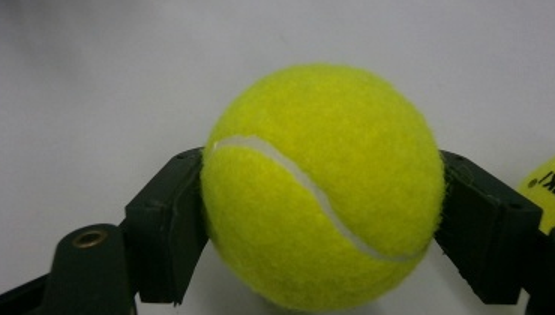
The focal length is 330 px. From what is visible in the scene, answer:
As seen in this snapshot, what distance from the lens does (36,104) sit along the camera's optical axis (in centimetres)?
15.8

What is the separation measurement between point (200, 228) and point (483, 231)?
2.62 inches

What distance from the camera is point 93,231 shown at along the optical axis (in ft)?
0.22

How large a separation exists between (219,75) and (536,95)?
17.5 cm

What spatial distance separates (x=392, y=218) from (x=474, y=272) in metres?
0.03

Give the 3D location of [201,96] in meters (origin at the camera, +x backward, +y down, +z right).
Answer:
(-0.164, -0.031, -0.038)

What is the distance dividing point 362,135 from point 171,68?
0.441ft

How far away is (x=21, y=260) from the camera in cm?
13.0

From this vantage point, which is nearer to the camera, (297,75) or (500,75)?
(297,75)

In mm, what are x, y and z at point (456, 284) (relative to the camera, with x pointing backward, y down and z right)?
(-132, 52, 74)

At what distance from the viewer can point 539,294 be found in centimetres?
6.4

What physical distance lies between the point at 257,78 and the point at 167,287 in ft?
0.40

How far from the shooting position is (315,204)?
0.07 metres

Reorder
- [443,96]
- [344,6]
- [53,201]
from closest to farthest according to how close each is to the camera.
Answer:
[53,201] → [443,96] → [344,6]

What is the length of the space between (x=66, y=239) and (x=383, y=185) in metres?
0.06

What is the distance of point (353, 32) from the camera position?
0.616ft

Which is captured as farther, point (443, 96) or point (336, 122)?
point (443, 96)

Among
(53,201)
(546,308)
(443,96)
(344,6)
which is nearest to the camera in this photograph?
(546,308)

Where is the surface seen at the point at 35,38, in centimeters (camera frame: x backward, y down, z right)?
(-17.4, -6.3, -12.8)

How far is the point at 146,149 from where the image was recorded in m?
0.15

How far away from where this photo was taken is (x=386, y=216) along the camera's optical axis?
0.07 m

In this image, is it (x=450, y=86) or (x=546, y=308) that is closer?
(x=546, y=308)

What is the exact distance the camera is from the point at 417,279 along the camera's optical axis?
132 millimetres
